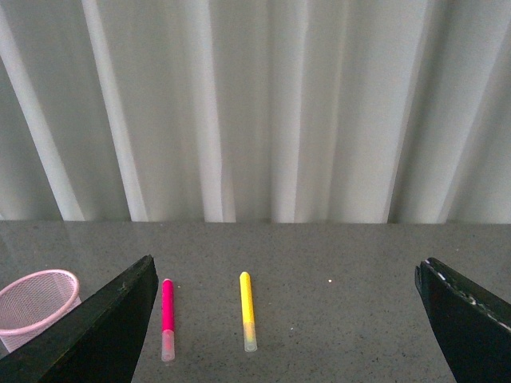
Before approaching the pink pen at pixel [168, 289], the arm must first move fourteen centimetres to the left and thirty centimetres down.
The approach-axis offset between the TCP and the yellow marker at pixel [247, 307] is twenty-three centimetres.
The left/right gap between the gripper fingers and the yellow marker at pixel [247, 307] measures two centimetres to the left.
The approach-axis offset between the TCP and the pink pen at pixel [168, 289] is twenty-seven centimetres.
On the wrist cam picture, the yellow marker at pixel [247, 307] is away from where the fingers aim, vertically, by twenty-nine centimetres down.
